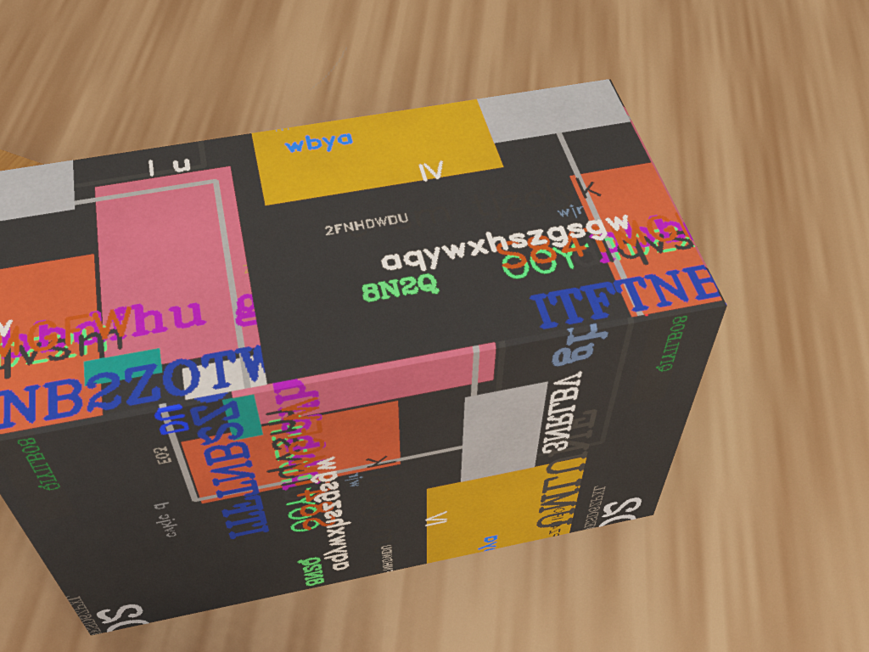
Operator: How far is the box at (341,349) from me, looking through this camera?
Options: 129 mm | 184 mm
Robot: 184 mm
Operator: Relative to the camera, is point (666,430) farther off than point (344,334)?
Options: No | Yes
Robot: Yes
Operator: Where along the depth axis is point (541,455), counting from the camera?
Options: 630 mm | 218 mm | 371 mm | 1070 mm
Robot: 218 mm
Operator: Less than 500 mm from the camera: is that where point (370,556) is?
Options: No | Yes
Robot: Yes
